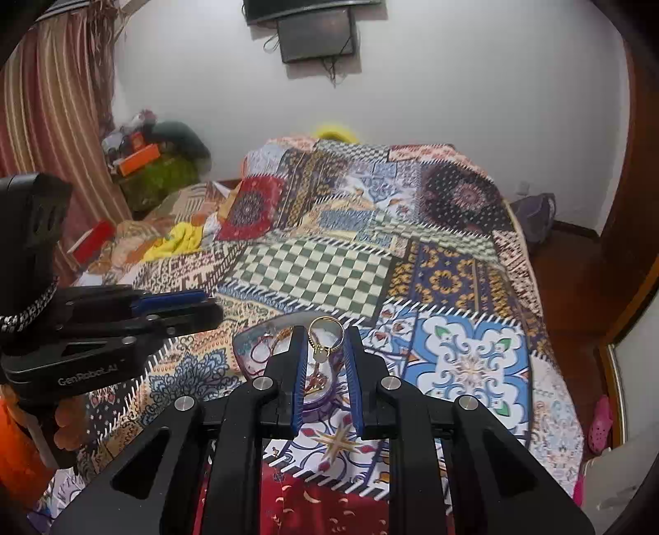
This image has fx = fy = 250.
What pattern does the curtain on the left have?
Vertical stripes
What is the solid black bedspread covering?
The bedspread isn't solid black; it is a multicoloured patchwork print covering the bed.
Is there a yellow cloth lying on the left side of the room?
Yes, there is.
What depth does the camera see the point at 342,88 at? A rough figure will do.
The depth is 111 cm.
Tell me the distance from the viewpoint to the point at 395,86. A rough figure will do.
103 cm from the camera.
What's the distance from my viewpoint to the spot at 325,336? A rough figure will do.
I'd say 23 cm.
